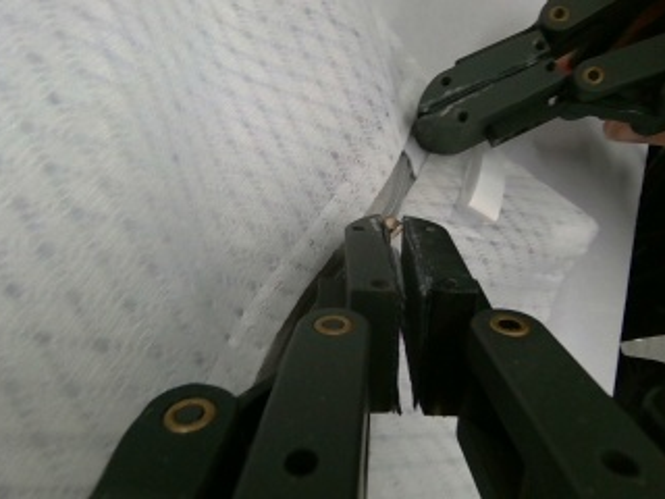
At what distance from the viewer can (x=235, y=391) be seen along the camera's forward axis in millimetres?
98

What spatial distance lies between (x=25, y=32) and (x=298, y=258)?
0.07 meters

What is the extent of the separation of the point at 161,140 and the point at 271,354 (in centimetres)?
5.2

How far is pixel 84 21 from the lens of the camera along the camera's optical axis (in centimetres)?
9.6

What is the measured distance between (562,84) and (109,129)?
4.56 inches

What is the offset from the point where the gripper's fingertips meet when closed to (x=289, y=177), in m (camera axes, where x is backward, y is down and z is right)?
(-0.006, -0.021, -0.024)

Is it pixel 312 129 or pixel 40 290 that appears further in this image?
pixel 312 129

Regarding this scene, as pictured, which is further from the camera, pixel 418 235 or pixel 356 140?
pixel 356 140

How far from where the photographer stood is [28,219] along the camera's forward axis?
0.273 feet

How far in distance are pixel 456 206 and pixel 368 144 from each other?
3.5 cm

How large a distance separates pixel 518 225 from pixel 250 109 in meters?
0.10

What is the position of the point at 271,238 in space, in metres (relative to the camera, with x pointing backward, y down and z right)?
(-0.111, -0.003, -0.015)

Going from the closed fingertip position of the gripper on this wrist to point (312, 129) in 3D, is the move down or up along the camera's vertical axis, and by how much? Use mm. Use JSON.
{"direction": "up", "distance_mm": 35}

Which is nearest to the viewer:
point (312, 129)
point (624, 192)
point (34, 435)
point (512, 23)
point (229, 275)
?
point (34, 435)

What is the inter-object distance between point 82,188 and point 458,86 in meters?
0.10

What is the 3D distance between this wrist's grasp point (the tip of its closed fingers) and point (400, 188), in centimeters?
3.3

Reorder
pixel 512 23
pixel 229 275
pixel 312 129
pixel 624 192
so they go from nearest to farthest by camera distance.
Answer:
pixel 229 275
pixel 312 129
pixel 512 23
pixel 624 192

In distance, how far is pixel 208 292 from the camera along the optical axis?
0.326 feet

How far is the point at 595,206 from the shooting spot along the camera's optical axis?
0.22 m

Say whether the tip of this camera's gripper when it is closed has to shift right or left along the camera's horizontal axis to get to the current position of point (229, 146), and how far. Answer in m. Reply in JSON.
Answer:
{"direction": "left", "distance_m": 0.038}

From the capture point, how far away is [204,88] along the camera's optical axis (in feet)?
0.36

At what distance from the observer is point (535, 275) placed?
0.16 metres

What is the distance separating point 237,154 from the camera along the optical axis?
110 mm

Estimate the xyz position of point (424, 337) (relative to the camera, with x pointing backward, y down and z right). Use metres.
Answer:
(-0.077, 0.015, 0.016)

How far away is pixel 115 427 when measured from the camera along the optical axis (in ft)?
0.28

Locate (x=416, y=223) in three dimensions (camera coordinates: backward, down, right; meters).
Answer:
(-0.100, -0.006, 0.019)
